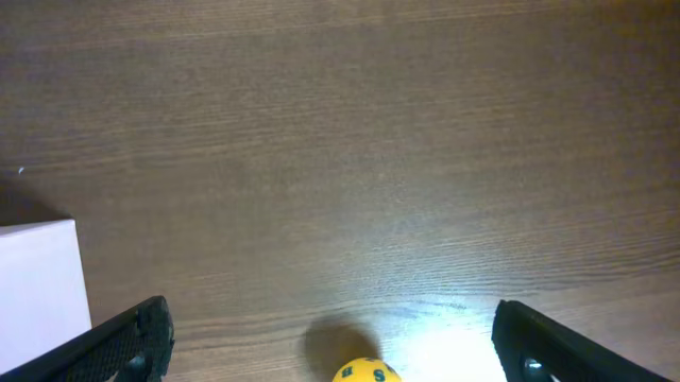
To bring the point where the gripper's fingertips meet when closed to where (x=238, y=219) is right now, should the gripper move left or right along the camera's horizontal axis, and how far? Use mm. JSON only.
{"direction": "left", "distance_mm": 86}

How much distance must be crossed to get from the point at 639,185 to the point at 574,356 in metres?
0.39

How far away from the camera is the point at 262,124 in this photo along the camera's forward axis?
30.0 cm

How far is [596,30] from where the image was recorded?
1.102 ft

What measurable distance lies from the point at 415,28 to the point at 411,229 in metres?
0.18

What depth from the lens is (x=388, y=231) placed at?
0.32 meters

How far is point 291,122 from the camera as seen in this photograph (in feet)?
0.99

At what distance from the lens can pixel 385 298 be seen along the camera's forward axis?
0.32 meters

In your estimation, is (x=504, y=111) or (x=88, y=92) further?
(x=504, y=111)

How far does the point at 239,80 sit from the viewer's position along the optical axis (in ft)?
0.97

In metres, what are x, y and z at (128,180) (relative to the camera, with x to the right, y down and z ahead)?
(-0.176, -0.007, 0.289)

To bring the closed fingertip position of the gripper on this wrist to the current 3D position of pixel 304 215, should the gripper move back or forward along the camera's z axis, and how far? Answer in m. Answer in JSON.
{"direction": "forward", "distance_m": 0.214}

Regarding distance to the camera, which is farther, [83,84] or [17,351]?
[83,84]

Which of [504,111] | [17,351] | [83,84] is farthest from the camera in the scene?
[504,111]

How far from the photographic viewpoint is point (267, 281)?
12.13 inches

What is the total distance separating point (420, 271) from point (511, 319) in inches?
9.65

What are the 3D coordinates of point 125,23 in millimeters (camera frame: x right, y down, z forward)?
(-175, -137, 282)

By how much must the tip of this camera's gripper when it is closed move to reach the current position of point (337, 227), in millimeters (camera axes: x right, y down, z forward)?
(1, 0, 219)

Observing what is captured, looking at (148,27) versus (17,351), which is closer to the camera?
(17,351)

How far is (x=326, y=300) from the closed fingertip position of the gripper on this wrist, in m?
0.23

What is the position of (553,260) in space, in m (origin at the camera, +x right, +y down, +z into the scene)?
(0.217, 0.071, 0.343)

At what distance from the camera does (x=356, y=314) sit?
320 millimetres

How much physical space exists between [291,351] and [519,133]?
0.978ft

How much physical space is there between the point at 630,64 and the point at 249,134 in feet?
1.25

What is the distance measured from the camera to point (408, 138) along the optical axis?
12.50 inches

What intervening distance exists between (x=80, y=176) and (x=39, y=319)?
11.1 centimetres

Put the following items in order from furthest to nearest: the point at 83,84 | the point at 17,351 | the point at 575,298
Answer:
1. the point at 575,298
2. the point at 83,84
3. the point at 17,351
